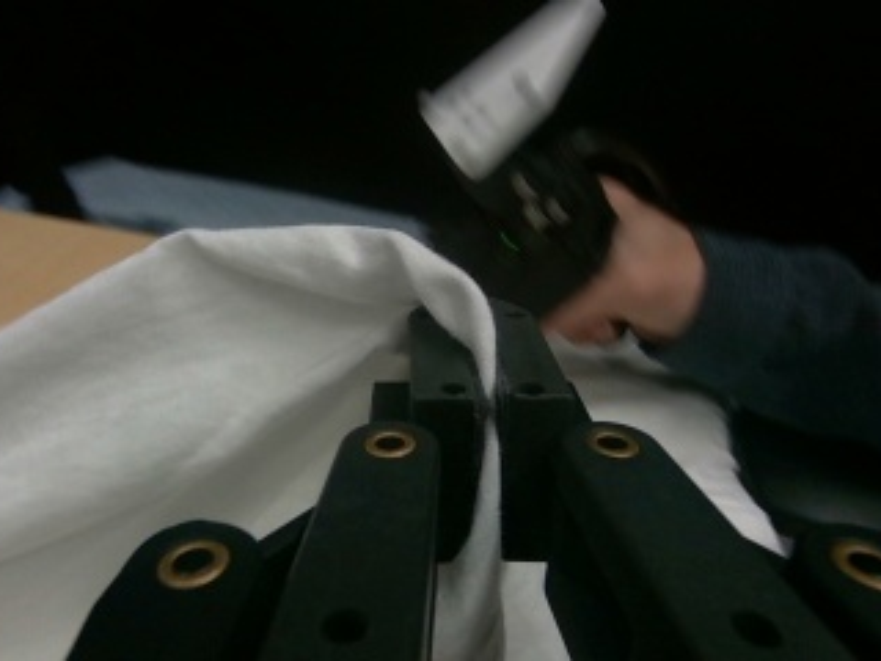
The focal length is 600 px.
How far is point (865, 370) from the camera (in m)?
0.302
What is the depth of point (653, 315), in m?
0.300
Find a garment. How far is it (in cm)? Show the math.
Position in the image: (854, 356)
Edges: (816, 434), (864, 279)
Size in the image = √((864 - 816)² + (434 - 279)²) = 162 px
Actual size ≈ 8.8 cm
Depth = focal length · actual size / size in the image = 600 · 8.8 / 162 = 32.6 cm
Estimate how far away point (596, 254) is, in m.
0.259
